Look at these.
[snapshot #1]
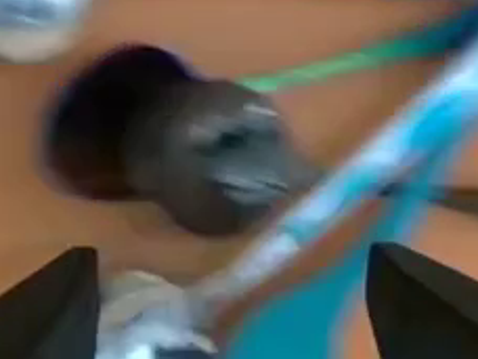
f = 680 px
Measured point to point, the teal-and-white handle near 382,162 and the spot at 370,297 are 9 cm apart.
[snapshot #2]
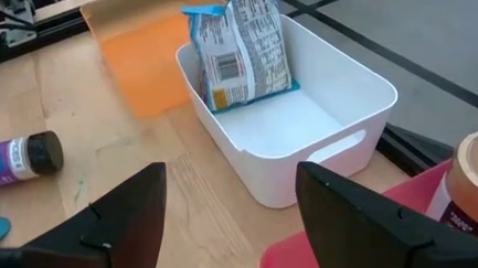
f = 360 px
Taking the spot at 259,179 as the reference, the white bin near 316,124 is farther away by 10 cm.
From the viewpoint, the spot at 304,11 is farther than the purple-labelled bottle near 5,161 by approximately 197 cm.
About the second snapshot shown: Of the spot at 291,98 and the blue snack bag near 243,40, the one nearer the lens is the blue snack bag near 243,40.
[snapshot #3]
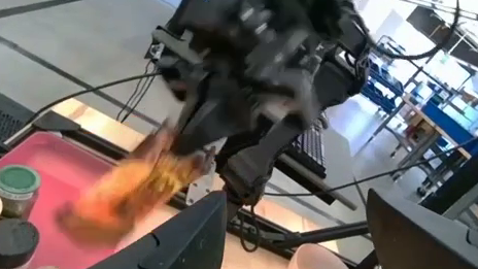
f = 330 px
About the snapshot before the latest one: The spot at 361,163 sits 34 cm from the camera.
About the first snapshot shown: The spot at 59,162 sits 15 cm from the camera.
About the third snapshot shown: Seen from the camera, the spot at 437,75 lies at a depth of 475 cm.
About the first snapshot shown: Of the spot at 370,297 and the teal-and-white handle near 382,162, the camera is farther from the teal-and-white handle near 382,162.
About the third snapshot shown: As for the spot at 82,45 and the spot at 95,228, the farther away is the spot at 82,45.
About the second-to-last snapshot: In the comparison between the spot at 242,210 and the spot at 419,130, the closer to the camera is the spot at 242,210.
